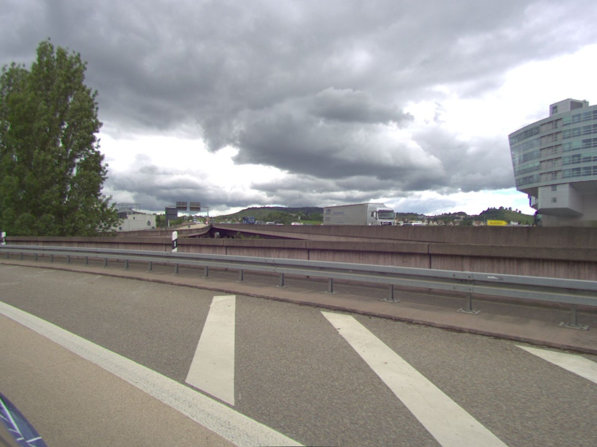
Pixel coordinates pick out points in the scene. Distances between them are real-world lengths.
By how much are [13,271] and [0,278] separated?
5.68ft

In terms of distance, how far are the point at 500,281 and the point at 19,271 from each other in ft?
48.4

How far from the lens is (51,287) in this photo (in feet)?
30.7

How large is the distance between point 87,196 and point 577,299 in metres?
35.0

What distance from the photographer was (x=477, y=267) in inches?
258

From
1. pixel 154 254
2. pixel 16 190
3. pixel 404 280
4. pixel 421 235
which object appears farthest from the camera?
pixel 16 190

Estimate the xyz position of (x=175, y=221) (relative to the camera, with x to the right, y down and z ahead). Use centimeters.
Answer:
(-2469, -41, 7514)

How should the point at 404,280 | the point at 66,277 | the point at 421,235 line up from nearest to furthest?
the point at 404,280 → the point at 66,277 → the point at 421,235

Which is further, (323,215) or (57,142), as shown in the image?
(323,215)

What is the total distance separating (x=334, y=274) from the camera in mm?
6889

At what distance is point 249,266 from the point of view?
8.37 meters

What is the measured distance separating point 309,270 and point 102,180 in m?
32.8

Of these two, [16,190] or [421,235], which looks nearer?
[421,235]

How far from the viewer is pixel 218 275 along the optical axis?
1059 centimetres

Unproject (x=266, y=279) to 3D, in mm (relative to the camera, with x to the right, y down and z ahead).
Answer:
(-821, 1402, 9615)

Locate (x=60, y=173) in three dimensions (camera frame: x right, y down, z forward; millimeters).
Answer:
(-19052, -3942, 29866)

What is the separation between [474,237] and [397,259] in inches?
484

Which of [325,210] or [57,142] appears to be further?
[325,210]

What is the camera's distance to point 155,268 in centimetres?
1248

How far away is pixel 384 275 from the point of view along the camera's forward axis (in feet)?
20.9

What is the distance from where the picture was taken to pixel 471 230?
1827 centimetres

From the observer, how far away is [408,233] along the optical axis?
23029 mm

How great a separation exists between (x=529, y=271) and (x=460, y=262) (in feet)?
3.51
